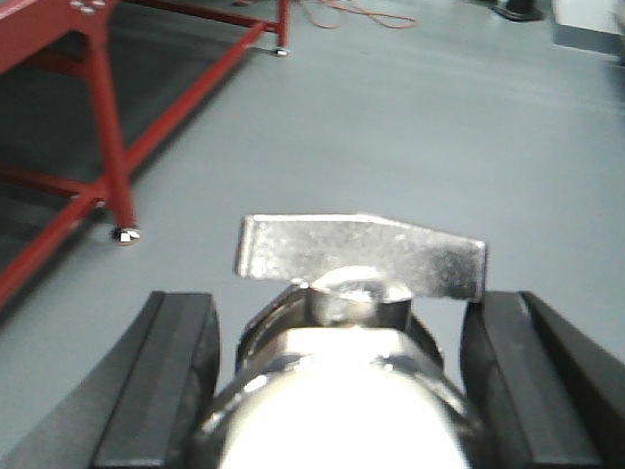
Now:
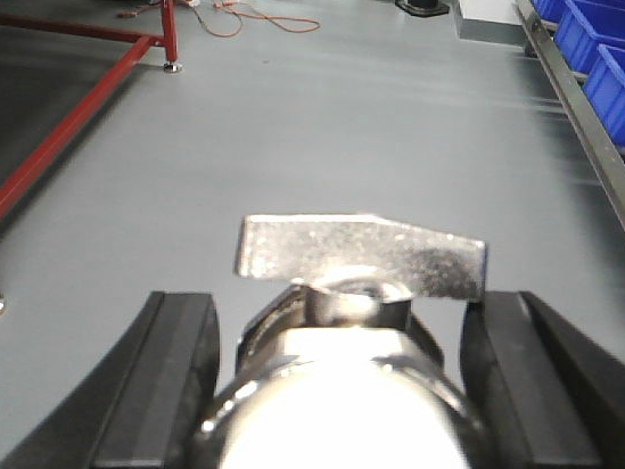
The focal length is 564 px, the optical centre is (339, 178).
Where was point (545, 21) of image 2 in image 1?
out of view
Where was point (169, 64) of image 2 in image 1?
[277, 49]
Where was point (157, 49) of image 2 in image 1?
[269, 35]
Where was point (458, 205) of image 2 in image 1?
[542, 197]
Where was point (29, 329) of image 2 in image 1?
[158, 257]
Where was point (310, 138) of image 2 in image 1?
[403, 124]
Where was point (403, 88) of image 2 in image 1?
[494, 86]
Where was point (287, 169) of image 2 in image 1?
[381, 149]
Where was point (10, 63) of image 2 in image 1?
[142, 38]
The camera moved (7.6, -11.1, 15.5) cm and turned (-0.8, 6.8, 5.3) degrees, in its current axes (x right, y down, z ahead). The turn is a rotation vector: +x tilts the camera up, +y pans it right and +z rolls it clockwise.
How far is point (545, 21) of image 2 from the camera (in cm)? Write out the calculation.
Match in image 1: out of view, so can't triangulate
Estimated depth ~ 236.1 cm
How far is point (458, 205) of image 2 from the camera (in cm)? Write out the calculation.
Match in image 1: (542, 197)
Lens distortion: small
Corrected for the turn = (542, 197) rotated by (0.8, -6.8, -5.3) degrees = (470, 173)
Parallax in y = 173 - 205 = -32 px
Pixels from centre = 173 - 178 = -5 px
Depth = (focal length * move down - pixels from centre * move ahead) / parallax = (564 * (-11.1) - (-5) * 15.5) / (-32) = (-6260.4 - (-77.5)) / (-32) = -6182.9 / (-32) = 193.2 cm
